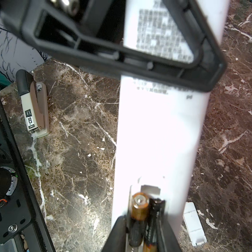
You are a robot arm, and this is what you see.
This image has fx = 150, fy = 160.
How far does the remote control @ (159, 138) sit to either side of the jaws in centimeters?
1.2 right
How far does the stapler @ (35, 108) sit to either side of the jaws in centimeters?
23.4 left
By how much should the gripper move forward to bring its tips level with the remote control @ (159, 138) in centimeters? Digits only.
1.3
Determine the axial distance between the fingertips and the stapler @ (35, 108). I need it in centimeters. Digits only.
27.1
